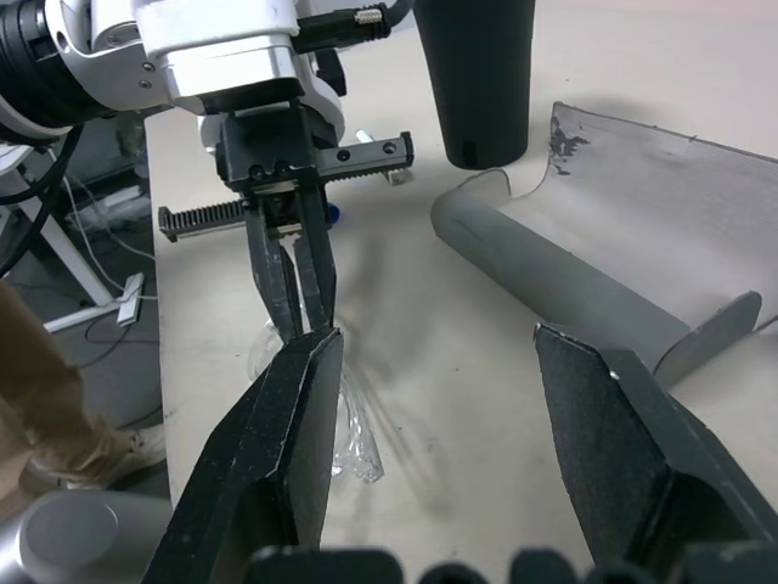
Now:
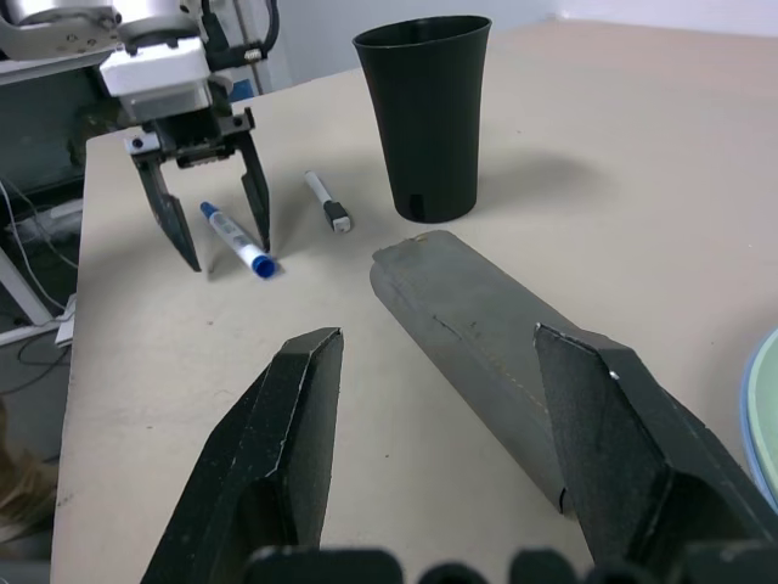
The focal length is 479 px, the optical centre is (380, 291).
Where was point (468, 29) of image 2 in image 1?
out of view
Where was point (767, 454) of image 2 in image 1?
out of view
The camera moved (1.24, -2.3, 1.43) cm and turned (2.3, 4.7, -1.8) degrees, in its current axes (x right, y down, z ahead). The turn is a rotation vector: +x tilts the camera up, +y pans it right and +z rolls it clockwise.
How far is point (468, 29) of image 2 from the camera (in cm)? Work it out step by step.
Match in image 1: out of view, so can't triangulate
Depth ≈ 29.4 cm
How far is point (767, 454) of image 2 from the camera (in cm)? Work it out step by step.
Match in image 1: out of view, so can't triangulate
Depth ≈ 15.2 cm
